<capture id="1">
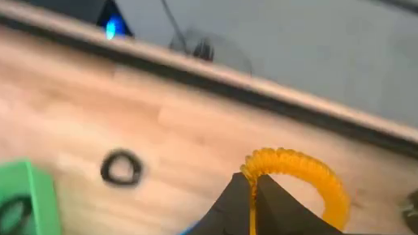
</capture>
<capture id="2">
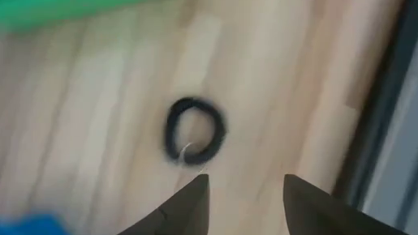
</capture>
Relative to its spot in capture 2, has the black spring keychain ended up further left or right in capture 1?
left
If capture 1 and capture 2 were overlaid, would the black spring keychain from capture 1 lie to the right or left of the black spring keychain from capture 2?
left
